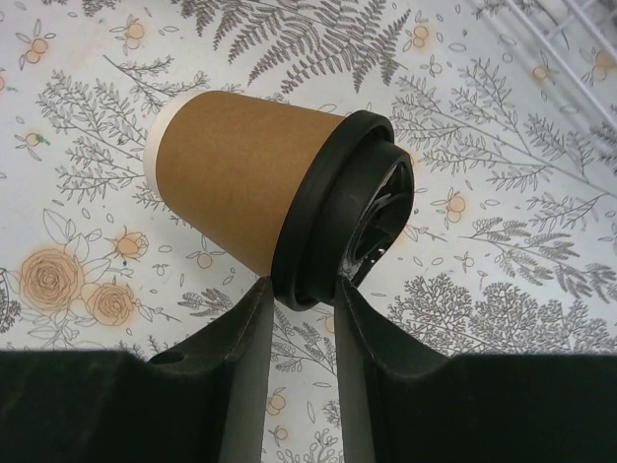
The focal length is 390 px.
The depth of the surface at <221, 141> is 15 centimetres.
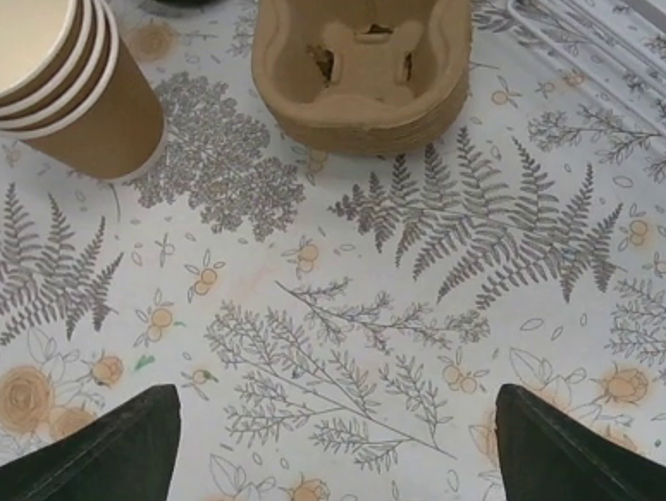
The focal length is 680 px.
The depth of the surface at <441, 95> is 32 centimetres.
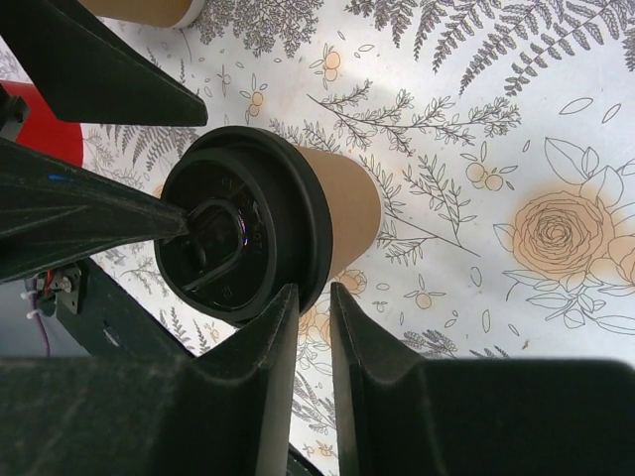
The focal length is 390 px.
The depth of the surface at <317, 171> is 16 centimetres.
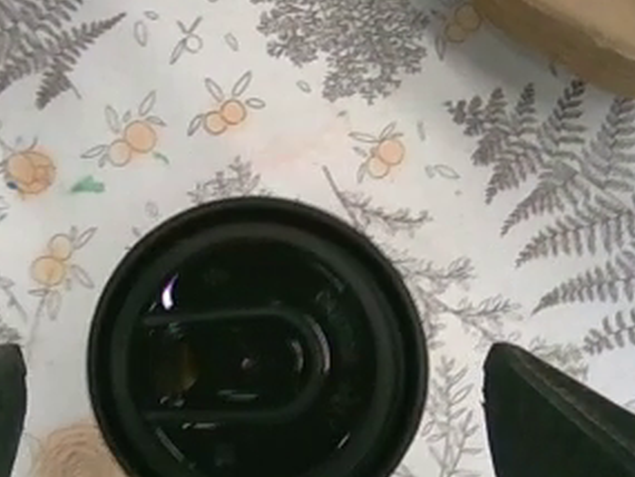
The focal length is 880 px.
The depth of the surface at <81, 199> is 33 centimetres.
